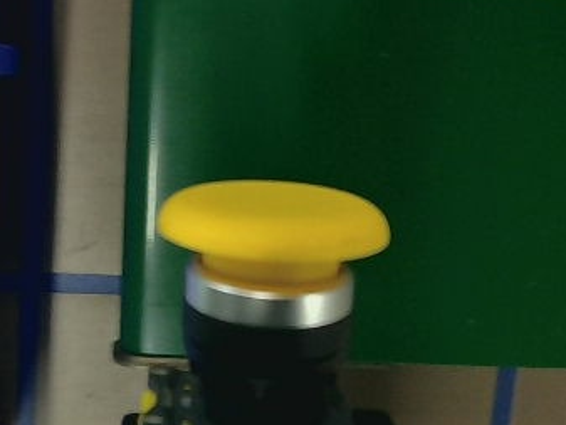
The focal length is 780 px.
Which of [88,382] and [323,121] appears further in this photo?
[88,382]

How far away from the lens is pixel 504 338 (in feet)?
1.077

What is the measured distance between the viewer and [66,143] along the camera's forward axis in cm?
36.5

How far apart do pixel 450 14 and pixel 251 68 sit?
7.9 centimetres

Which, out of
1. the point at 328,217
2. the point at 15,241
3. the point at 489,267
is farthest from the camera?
the point at 15,241

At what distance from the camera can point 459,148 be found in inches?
12.37

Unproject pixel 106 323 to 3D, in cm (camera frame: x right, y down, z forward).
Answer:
(-8.7, 5.5, 38.3)

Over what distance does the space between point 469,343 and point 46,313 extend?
0.652 feet

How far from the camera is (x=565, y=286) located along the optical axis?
0.327 m

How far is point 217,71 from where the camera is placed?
0.980ft

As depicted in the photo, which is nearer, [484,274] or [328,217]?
[328,217]

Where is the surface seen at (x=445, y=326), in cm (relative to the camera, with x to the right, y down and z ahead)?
(6.5, 4.6, 32.5)

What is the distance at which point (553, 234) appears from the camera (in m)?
0.324

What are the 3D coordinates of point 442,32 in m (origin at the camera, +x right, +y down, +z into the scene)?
(0.061, -0.070, 0.305)

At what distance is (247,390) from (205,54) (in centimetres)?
18.8

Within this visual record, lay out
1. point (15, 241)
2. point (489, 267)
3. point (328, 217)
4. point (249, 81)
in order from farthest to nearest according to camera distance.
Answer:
point (15, 241)
point (489, 267)
point (249, 81)
point (328, 217)

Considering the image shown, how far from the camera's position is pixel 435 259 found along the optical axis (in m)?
0.321

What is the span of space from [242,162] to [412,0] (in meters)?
0.090

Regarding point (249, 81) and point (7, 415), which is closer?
point (249, 81)

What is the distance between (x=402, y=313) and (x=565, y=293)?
0.216 feet

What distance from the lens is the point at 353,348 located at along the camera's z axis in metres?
0.323

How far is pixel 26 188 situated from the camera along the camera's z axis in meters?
0.367

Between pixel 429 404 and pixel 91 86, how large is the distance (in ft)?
0.757
